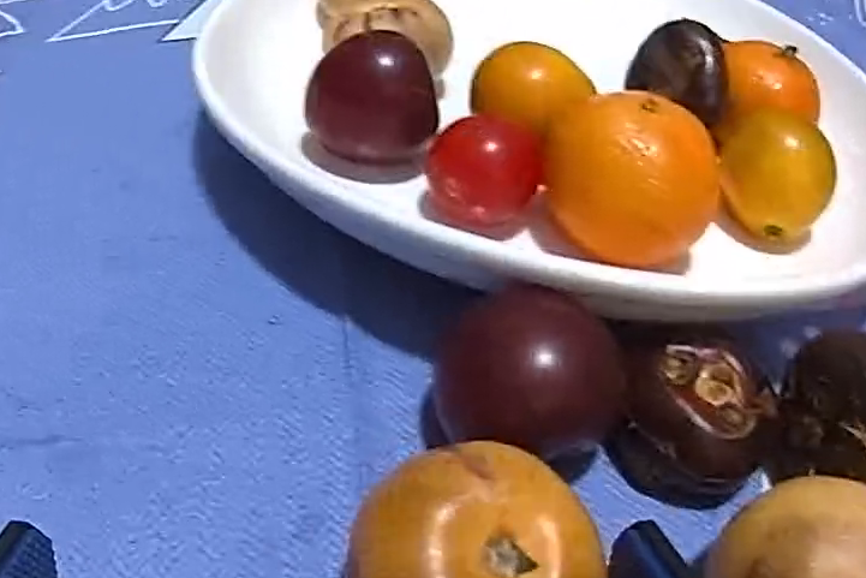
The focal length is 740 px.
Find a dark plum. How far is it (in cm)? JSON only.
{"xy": [530, 369], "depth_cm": 13.5}
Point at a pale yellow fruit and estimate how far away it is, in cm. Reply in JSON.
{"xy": [819, 576], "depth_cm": 9.5}
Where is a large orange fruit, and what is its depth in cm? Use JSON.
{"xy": [476, 571], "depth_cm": 10.5}
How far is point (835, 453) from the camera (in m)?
0.12
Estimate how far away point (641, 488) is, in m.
0.15
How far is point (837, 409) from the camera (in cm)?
12.6
